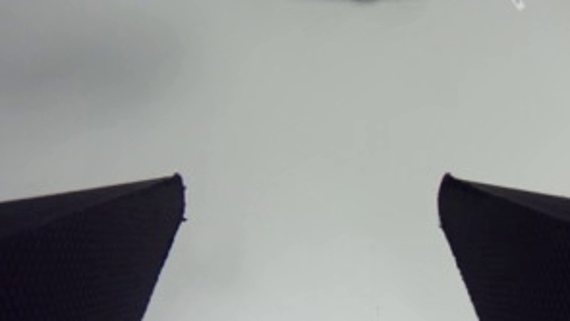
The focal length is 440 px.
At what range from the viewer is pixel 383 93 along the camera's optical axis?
0.31 m

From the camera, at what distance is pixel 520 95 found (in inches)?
13.81

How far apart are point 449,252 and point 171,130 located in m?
0.21

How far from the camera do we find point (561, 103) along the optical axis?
14.38 inches

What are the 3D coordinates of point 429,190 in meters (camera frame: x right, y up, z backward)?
(0.103, -0.024, -0.306)

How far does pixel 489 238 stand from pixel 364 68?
247 mm

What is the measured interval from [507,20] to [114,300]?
41.3 centimetres

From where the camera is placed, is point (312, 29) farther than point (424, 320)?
Yes

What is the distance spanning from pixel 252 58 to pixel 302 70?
36mm

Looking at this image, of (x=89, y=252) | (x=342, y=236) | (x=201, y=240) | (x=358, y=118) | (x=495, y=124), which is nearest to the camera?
(x=89, y=252)

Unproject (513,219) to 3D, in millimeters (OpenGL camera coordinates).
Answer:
(41, -12, -73)

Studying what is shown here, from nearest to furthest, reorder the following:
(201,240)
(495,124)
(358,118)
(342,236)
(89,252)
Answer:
(89,252)
(201,240)
(342,236)
(358,118)
(495,124)

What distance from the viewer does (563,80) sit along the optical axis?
0.37 meters

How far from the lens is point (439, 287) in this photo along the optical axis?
0.958ft

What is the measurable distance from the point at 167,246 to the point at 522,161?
32.6 cm

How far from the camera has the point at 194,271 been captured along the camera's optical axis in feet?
0.83

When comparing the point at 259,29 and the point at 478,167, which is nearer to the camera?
the point at 259,29

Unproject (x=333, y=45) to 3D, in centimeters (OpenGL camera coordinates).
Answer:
(3.5, 8.3, -31.0)

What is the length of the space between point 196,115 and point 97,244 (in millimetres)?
207

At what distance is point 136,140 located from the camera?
26.0 centimetres

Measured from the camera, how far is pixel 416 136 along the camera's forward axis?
312 mm

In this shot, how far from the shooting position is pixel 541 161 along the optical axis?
1.124ft

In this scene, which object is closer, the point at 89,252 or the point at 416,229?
the point at 89,252
